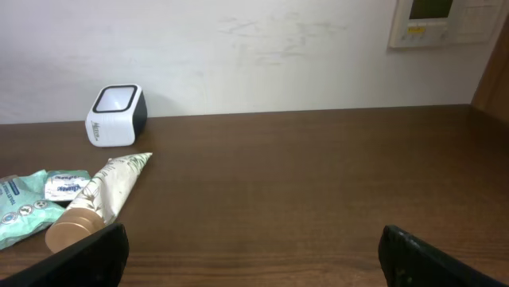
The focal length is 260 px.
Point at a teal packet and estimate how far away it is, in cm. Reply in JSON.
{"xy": [29, 214], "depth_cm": 29.8}
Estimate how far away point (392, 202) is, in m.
0.35
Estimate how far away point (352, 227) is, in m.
0.31
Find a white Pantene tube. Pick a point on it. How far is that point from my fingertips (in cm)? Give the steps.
Where the fingertips would meet: at (251, 237), depth ≈ 9.5 cm
White Pantene tube: at (94, 208), depth ≈ 30.3 cm
Forward = object depth - fingertip depth = 30.3 - 9.5 = 20.8 cm
Right of the fingertips ≈ -18.6 cm
Down from the fingertips ≈ 4.3 cm
Total distance = √(forward² + right² + down²) = √(20.8² + (-18.6)² + 4.3²) = 28.2 cm
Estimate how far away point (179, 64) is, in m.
0.57
